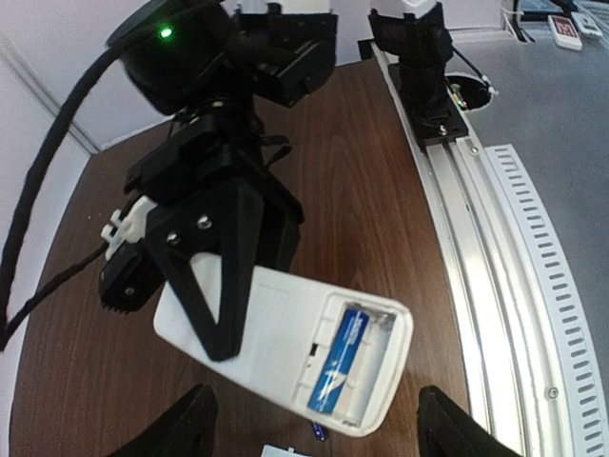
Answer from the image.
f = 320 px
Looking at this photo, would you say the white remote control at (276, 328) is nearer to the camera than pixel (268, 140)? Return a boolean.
true
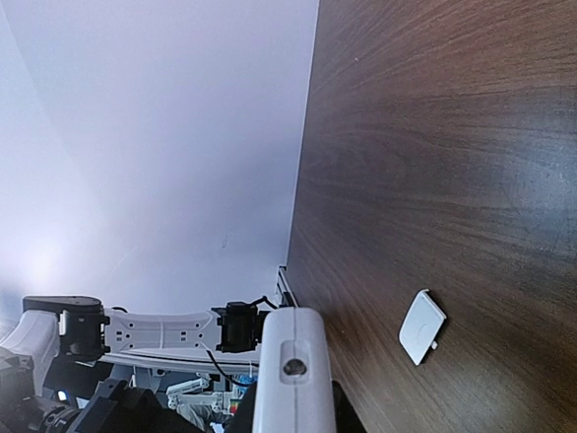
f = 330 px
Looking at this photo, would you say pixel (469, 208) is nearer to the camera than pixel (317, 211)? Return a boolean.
true
